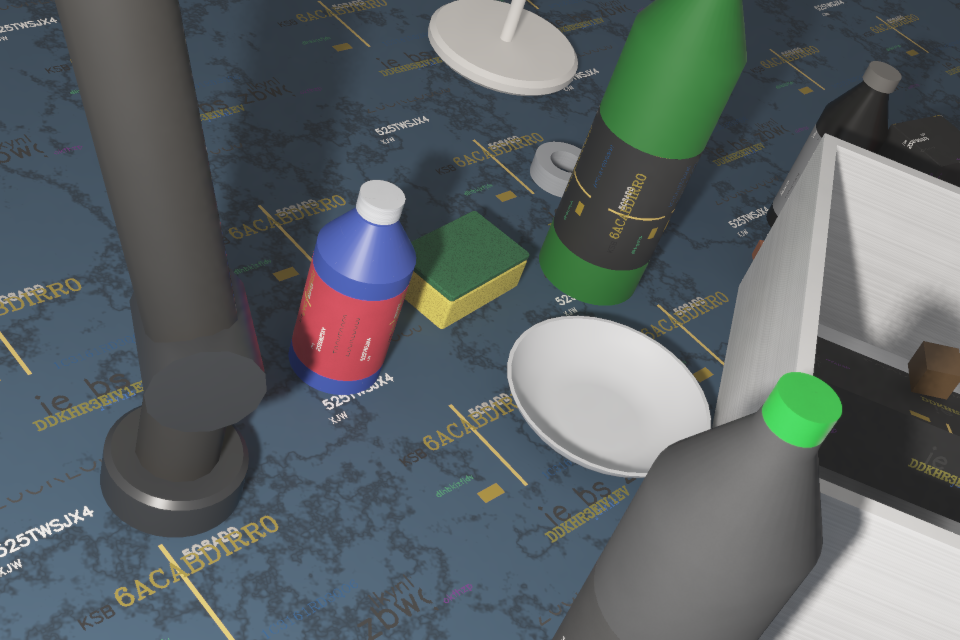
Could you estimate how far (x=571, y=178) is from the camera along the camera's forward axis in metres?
1.022

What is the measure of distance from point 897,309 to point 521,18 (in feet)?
1.658

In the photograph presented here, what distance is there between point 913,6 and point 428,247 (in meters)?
1.009

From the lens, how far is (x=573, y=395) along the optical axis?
0.962 meters

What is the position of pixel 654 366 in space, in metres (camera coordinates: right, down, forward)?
(0.136, 0.036, 0.988)

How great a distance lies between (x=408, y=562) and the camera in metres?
0.813

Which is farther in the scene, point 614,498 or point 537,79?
point 537,79

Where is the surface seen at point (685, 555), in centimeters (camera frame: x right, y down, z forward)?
(9.3, 10.6, 57.1)

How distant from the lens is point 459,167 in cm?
114.1

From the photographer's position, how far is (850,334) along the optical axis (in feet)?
3.660

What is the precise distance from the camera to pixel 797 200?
3.337 feet

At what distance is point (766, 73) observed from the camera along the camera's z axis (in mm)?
1439

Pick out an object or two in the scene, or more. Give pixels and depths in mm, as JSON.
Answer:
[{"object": "sponge", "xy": [463, 268], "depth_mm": 982}]

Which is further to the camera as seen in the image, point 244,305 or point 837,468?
point 837,468

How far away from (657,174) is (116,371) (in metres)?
0.422

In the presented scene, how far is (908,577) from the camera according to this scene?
73.7cm

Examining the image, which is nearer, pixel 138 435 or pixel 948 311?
pixel 138 435

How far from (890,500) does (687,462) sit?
45.9 centimetres
